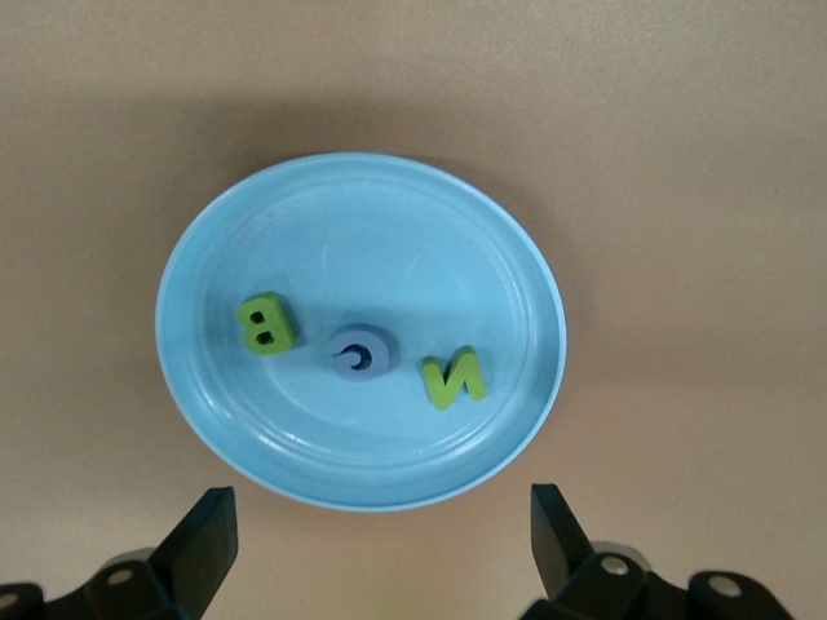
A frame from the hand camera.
The camera is separated from the blue plate by 23.7 centimetres.
The blue plate is approximately 19.3 centimetres in width.
